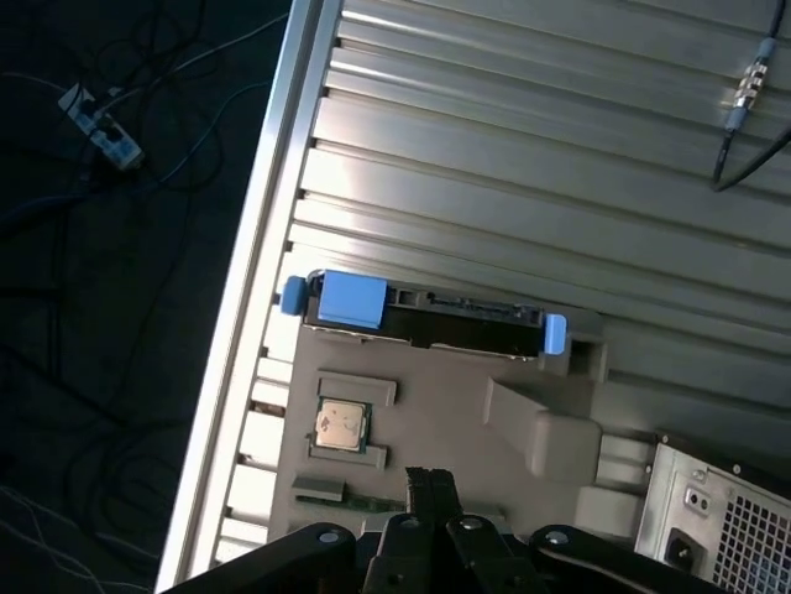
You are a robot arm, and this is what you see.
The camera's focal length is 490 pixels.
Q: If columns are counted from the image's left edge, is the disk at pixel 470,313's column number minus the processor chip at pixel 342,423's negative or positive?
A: positive
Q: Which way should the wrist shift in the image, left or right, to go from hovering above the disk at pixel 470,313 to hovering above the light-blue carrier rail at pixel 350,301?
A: left
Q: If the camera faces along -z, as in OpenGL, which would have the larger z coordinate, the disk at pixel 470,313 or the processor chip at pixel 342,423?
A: the disk
